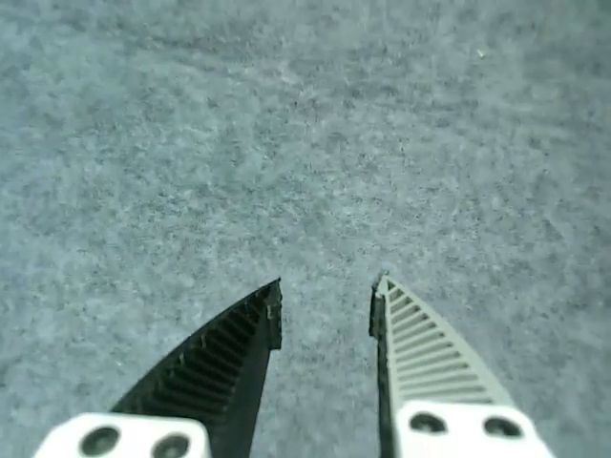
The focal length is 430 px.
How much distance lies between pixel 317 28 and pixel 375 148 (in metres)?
0.045

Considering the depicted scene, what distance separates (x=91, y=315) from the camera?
0.158 metres

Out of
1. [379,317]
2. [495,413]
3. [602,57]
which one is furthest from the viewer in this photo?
[602,57]

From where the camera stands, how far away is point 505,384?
150mm

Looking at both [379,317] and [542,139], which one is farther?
[542,139]

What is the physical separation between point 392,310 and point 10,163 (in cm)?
14.6

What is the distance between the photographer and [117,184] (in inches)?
6.14

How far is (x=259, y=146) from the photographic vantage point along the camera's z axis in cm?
15.2

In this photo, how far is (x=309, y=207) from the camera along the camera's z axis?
0.152 metres

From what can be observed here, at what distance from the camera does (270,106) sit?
0.151 m

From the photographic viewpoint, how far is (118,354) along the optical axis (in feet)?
0.516

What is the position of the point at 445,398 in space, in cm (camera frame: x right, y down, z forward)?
(2.6, 3.2, 8.1)

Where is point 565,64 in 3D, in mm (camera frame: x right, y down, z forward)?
(87, -56, 145)

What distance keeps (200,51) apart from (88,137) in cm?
5.1

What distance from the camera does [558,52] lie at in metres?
0.145

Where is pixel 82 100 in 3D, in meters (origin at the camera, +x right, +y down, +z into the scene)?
(-0.080, -0.046, 0.155)

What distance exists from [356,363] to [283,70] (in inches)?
4.14

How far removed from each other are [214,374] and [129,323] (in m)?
0.078

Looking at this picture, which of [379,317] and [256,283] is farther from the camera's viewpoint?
[256,283]

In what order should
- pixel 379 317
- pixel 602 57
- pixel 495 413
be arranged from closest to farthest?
pixel 495 413 → pixel 379 317 → pixel 602 57

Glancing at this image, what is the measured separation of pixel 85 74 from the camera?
155mm
